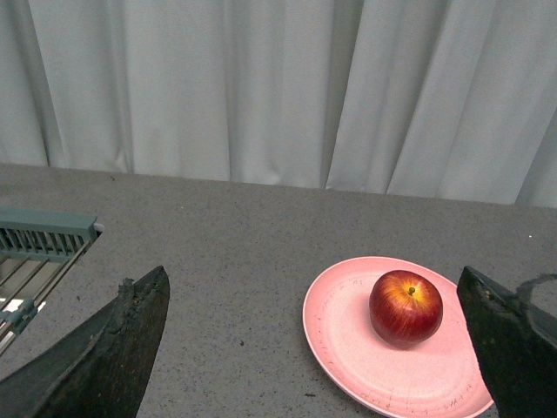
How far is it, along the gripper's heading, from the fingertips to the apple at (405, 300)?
199 mm

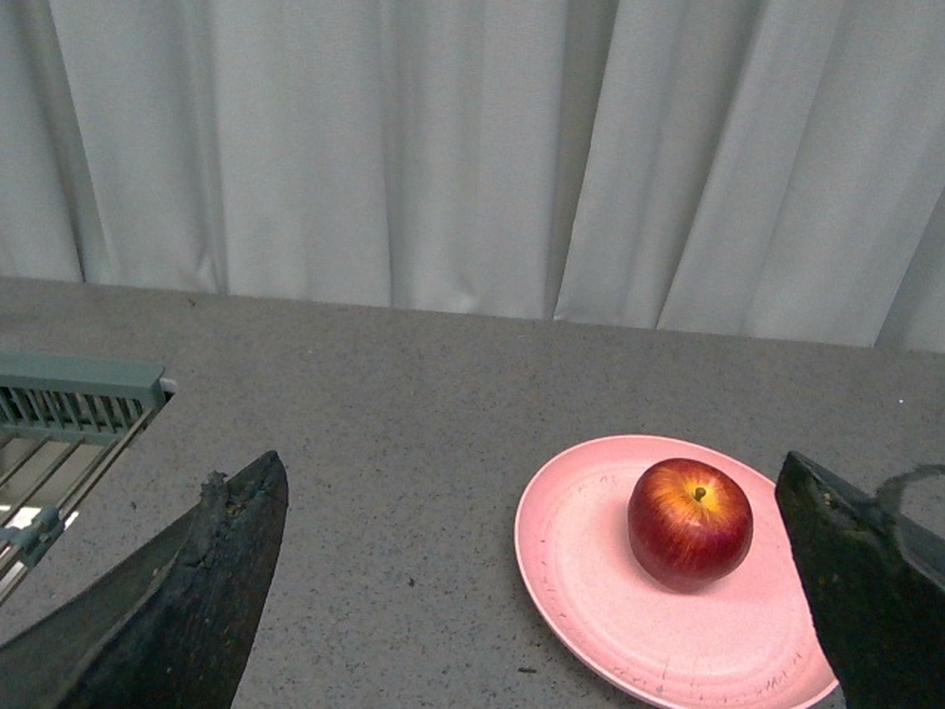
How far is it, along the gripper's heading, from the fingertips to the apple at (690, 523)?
191 mm

